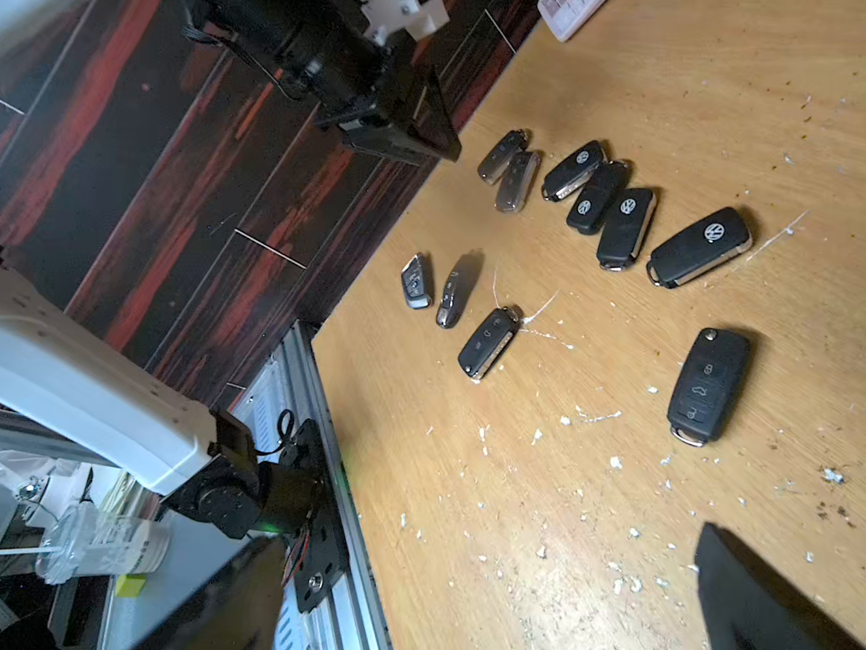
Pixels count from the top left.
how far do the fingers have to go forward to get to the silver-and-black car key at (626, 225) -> I'd say 28.2 cm.
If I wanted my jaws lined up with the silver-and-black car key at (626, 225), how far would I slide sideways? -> Roughly 11.5 cm to the right for the silver-and-black car key at (626, 225).
